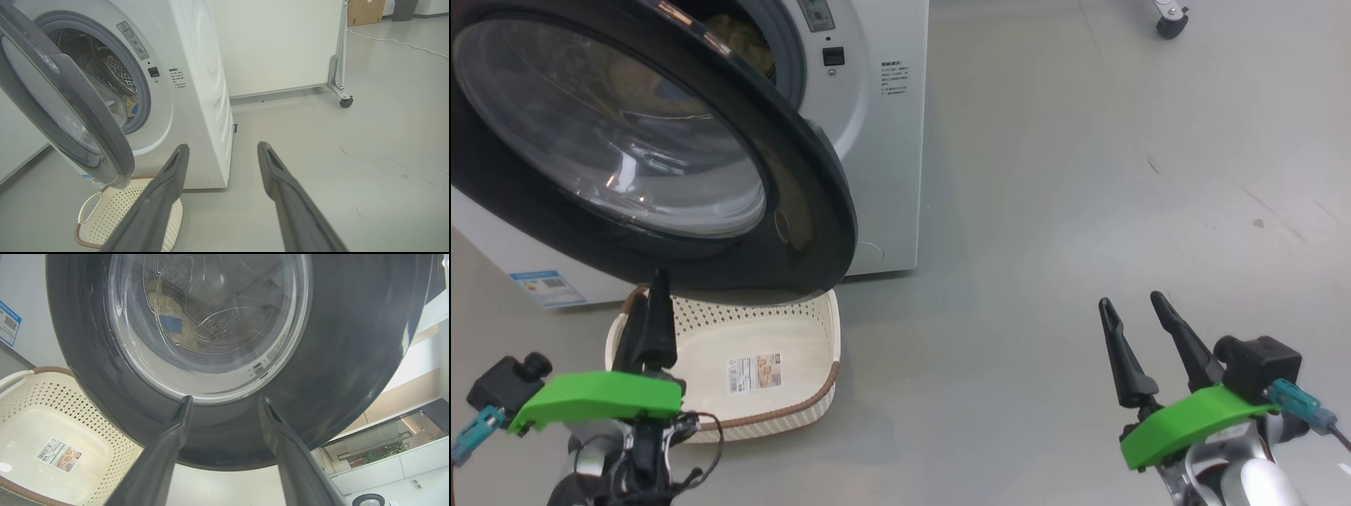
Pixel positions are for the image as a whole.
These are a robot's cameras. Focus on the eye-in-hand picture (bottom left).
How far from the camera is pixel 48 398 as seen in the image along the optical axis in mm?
376

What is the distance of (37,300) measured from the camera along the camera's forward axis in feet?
0.940

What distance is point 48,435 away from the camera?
0.385m

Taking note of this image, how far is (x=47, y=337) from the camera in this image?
1.080ft

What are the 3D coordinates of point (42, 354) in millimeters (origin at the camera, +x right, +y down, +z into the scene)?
(-391, -49, 350)

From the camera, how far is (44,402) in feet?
1.240

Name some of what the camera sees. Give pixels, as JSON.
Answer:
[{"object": "cream clothes", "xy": [183, 329]}]

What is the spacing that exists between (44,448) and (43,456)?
0.056 ft

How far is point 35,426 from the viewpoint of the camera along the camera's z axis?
0.373 meters

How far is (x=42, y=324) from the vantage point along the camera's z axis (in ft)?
1.026

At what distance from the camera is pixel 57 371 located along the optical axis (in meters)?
0.352

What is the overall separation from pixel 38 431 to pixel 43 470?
9.0 centimetres

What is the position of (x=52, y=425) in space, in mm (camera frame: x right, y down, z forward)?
(-419, 119, 396)
